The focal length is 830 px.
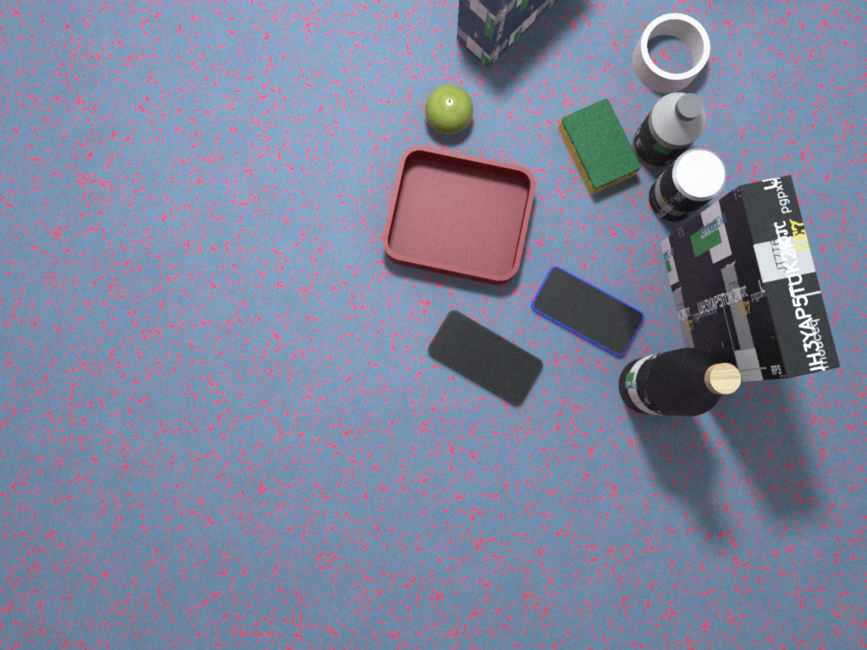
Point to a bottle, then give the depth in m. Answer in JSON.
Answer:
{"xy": [676, 382], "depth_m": 0.887}

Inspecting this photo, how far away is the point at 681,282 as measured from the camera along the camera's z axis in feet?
3.516

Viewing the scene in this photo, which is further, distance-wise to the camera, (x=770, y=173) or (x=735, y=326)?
(x=770, y=173)

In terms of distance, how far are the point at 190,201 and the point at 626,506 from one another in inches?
28.14

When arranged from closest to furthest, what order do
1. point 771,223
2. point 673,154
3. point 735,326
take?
point 771,223, point 735,326, point 673,154

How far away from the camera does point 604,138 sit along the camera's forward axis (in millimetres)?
1100

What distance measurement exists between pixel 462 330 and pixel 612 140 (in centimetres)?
32.0

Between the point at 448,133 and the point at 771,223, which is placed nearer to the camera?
the point at 771,223

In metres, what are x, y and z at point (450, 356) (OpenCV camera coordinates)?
(0.023, 0.042, 1.102)

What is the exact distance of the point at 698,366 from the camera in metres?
0.868

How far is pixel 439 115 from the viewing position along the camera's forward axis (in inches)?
42.75

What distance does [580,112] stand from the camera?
1.104 metres

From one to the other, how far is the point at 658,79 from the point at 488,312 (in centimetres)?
38.5

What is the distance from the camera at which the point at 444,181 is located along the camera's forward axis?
113.0 centimetres

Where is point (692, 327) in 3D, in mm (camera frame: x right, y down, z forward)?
(332, 3, 1065)

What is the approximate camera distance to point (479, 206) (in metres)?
1.126

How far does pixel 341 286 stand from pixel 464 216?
0.191 meters

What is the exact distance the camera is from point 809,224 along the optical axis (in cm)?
112.6
